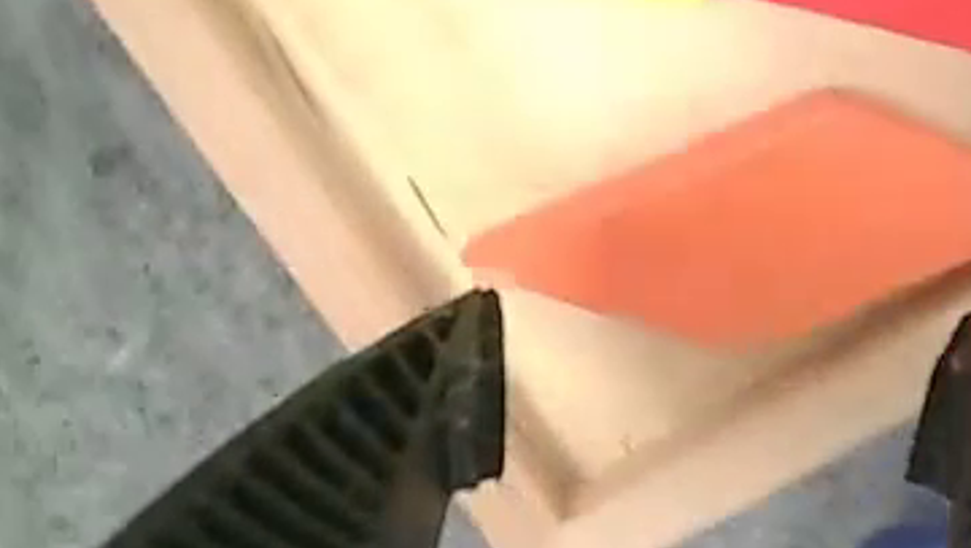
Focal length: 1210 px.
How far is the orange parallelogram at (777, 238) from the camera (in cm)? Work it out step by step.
True span: about 2.8 cm
Edge pixels: (730, 125), (815, 329)
Apparent span = sqrt((815 - 730)^2 + (329 - 125)^2) = 221 px
Depth = focal length * true span / apparent span = 1210 * 2.8 / 221 = 15.3 cm
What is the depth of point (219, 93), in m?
0.139
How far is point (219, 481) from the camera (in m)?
0.095
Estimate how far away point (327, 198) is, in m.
0.143
